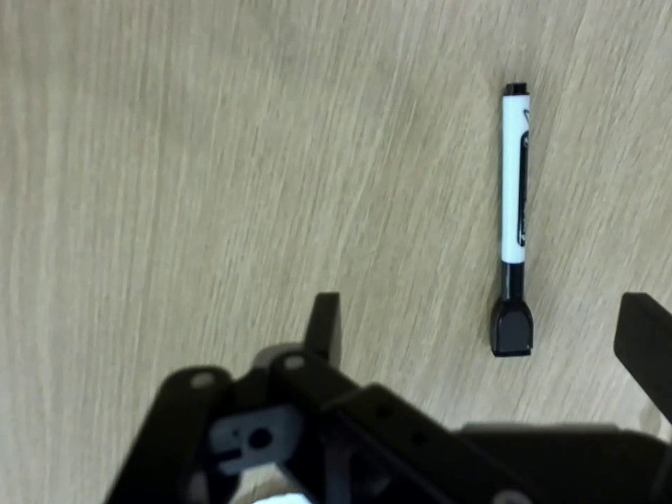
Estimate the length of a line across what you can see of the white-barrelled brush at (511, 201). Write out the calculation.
Actual size ≈ 12.0 cm
Edge pixels: (511, 82), (511, 356)
Apparent size = 356 - 82 = 274 px
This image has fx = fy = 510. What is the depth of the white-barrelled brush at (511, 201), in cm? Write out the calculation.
Depth = focal length · actual size / apparent size = 510 · 12.0 / 274 = 22.3 cm
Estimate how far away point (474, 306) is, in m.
0.239
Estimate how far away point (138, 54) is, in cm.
20.3
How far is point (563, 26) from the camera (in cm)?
20.5
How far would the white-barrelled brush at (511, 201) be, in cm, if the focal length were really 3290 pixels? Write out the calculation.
Depth = focal length · actual size / apparent size = 3290 · 12.0 / 274 = 144.1 cm
